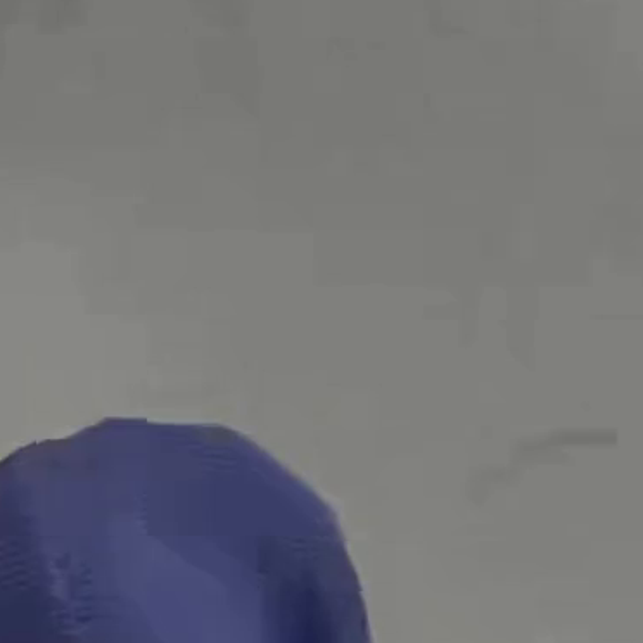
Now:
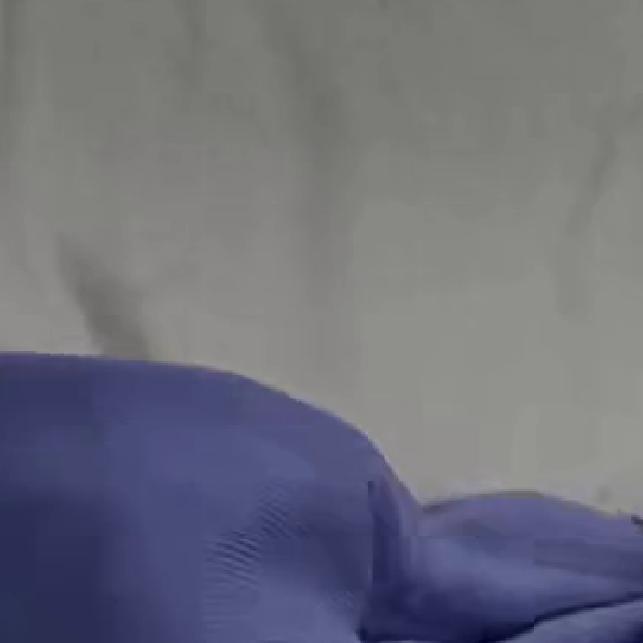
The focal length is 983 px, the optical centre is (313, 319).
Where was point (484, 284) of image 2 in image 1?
[18, 242]
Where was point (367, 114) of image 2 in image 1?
out of view
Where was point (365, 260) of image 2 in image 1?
out of view
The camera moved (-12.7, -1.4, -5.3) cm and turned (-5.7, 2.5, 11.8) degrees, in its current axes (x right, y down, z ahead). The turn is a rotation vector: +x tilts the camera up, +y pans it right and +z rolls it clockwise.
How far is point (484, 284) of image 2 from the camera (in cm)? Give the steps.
In image 1: (18, 242)
Lens distortion: too large to triangulate
Depth ≈ 26.4 cm
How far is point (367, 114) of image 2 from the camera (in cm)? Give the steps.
In image 1: out of view, so can't triangulate
Depth ≈ 24.6 cm
